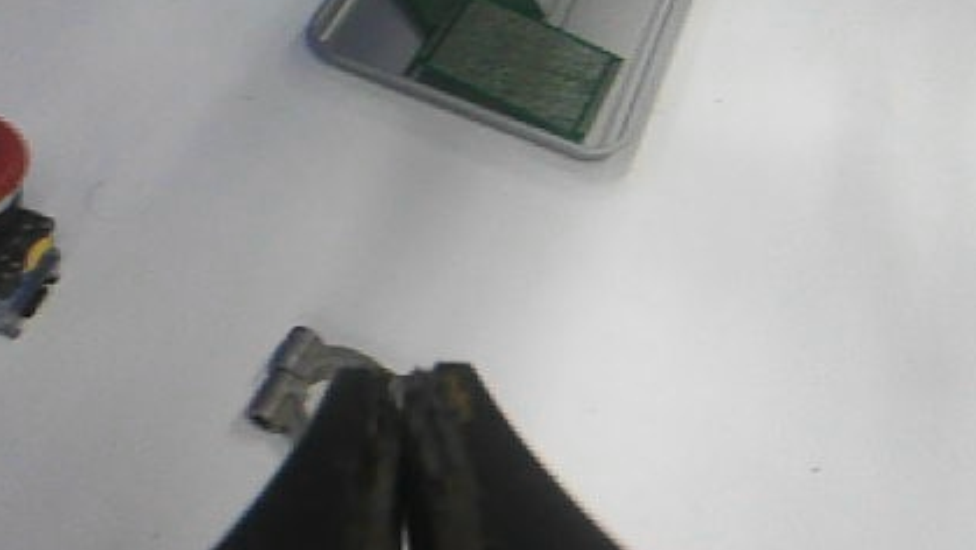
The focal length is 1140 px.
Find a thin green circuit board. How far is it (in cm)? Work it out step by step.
Position in the image: (501, 59)
Edge pixels: (439, 32), (599, 102)
Apparent span = sqrt((599 - 439)^2 + (102 - 32)^2) = 175 px
Real span ≈ 7.8 cm
Depth = focal length * real span / apparent span = 1140 * 7.8 / 175 = 50.8 cm
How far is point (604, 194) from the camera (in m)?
0.472
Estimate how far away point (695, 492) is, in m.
0.391
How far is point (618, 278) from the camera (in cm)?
44.6
